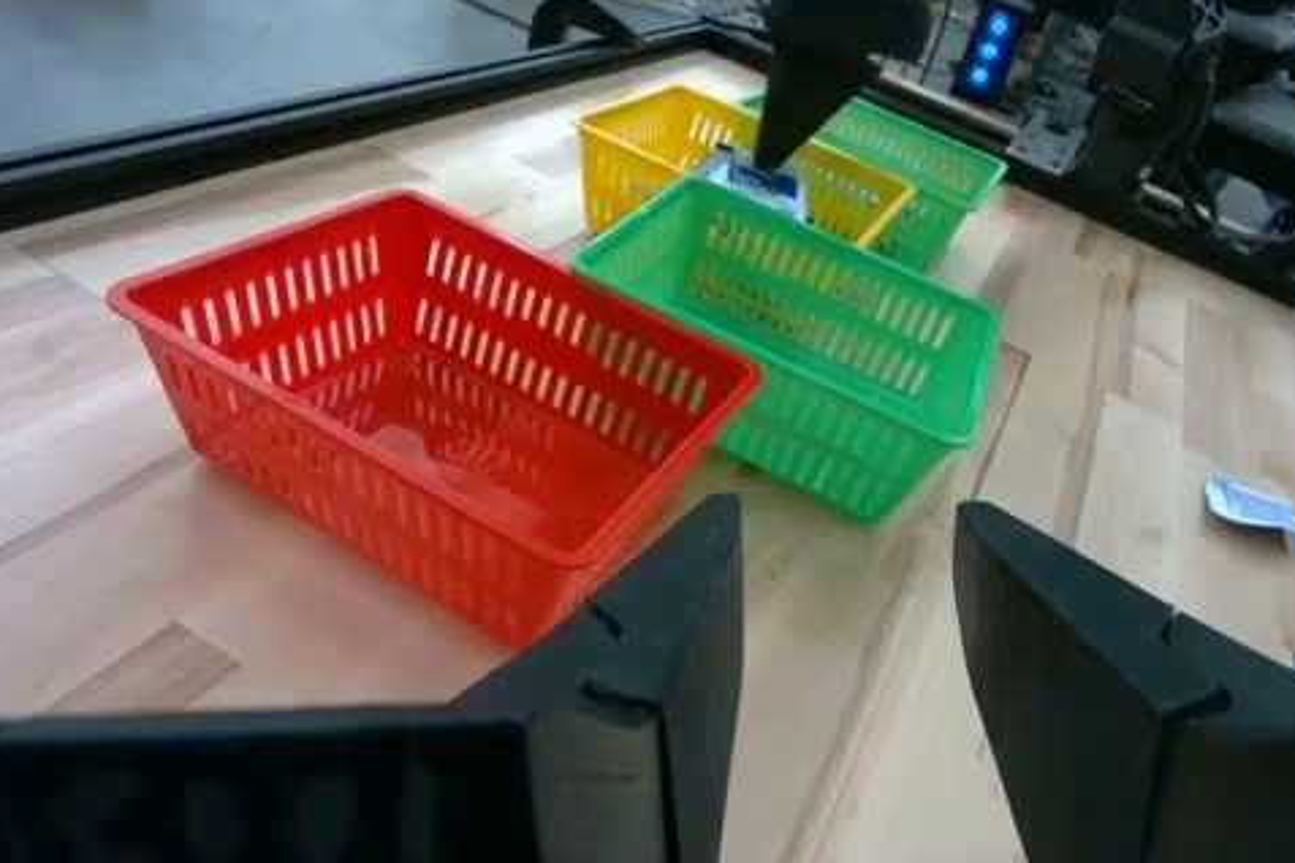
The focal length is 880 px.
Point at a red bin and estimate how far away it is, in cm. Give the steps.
Location: (430, 389)
Endpoints: (318, 525), (496, 236)
Span in the image = √((496 - 318)² + (525 - 236)²) = 339 px
Physical span ≈ 11.8 cm
Depth = focal length · physical span / span in the image = 880 · 11.8 / 339 = 30.6 cm
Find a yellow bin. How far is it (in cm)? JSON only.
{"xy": [682, 120], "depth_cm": 53.0}
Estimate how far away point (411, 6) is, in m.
2.983
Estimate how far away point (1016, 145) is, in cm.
75.0
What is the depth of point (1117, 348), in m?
0.536
